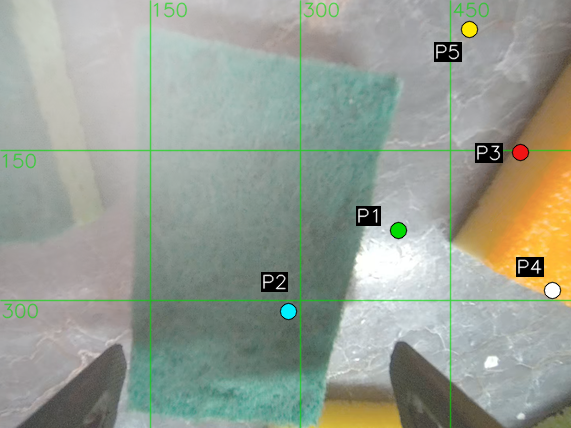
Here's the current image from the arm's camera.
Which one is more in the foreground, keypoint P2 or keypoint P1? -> keypoint P2
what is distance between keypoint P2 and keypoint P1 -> 0.054 metres
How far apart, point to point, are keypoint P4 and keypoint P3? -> 0.045 metres
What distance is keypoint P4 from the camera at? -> 0.103 metres
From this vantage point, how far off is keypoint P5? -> 0.091 metres
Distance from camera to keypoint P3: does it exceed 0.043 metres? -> yep
